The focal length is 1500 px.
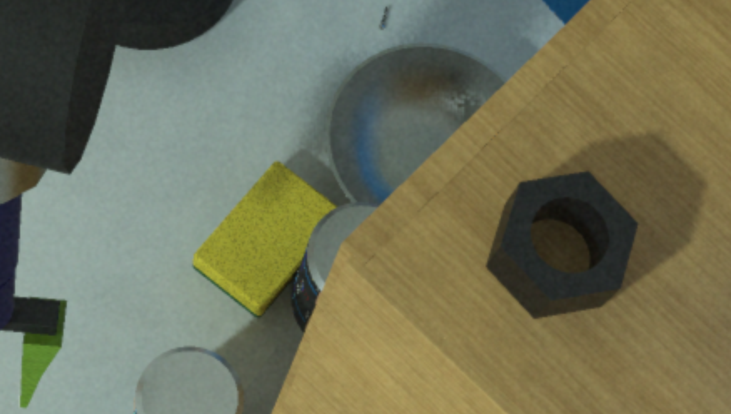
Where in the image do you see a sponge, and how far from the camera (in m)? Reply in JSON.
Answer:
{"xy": [262, 239], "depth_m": 1.042}

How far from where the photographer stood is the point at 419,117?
111.4cm

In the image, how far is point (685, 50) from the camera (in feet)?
1.67

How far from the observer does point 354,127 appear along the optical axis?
1.09 meters

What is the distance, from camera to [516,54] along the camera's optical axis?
1.15m

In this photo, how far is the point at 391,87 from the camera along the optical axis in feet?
3.62

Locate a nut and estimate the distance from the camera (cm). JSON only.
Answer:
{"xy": [579, 214], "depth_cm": 47.1}

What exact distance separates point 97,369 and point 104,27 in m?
0.46

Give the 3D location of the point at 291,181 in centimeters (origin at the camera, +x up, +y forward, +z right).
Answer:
(1.8, 106.0, -5.2)

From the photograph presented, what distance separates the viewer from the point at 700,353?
1.550 ft

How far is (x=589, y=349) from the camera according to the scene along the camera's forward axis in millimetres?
468

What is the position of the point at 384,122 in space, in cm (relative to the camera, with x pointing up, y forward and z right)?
(6.2, 110.8, 1.4)

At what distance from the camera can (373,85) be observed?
3.596 ft
